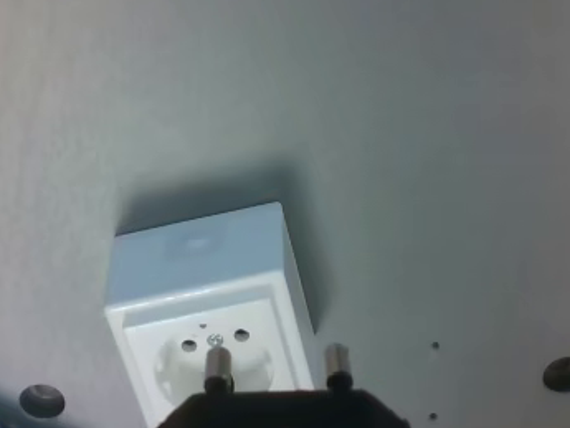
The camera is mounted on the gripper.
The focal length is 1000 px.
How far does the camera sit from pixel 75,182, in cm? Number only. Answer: 35.2
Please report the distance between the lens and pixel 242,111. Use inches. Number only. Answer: 13.4
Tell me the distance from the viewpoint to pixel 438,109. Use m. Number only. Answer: 0.344
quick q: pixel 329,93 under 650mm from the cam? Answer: yes
